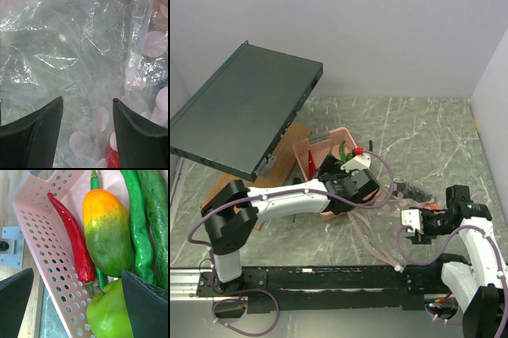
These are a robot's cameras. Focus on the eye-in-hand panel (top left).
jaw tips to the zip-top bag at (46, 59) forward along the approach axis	2.5 inches
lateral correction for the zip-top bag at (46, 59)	left
